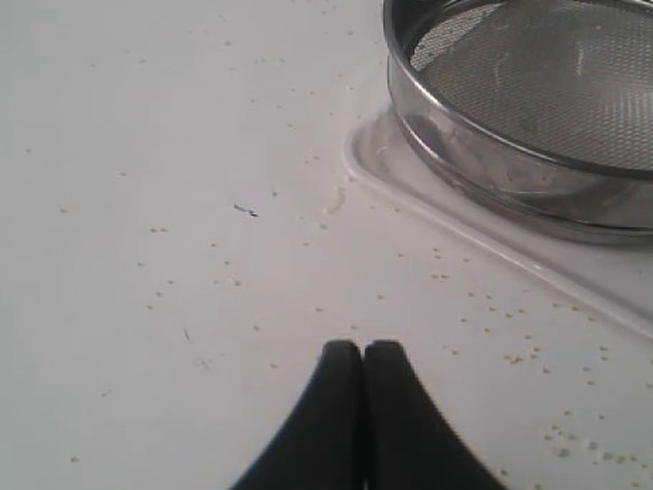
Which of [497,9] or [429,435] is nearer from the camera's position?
[429,435]

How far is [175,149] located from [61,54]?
0.122 metres

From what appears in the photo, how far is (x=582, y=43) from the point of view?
0.383 metres

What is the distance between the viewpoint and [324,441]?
0.280 ft

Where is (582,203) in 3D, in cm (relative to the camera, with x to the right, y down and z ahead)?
(10.1, -1.6, 27.1)

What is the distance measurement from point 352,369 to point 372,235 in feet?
0.676

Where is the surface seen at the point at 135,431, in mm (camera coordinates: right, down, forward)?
(-66, 64, 249)

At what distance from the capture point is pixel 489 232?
1.000 feet

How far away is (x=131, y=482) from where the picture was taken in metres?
0.236

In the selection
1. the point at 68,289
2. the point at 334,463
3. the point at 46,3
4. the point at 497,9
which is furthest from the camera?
the point at 46,3

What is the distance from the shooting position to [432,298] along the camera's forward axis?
28.3 centimetres

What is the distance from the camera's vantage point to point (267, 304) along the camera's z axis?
0.284 metres

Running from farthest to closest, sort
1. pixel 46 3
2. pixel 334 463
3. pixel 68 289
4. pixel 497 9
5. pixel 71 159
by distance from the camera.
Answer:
pixel 46 3 → pixel 497 9 → pixel 71 159 → pixel 68 289 → pixel 334 463

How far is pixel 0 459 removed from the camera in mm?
244

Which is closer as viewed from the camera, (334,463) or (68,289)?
(334,463)

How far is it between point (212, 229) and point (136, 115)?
0.099 m

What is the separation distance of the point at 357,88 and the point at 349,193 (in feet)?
0.272

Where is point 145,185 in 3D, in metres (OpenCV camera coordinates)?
(-0.086, -0.029, 0.336)

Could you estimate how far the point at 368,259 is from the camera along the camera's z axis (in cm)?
29.8

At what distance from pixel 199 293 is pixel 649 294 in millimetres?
182

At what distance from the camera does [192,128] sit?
1.193 ft

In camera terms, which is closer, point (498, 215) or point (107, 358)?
point (107, 358)

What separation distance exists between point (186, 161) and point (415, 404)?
10.73 inches
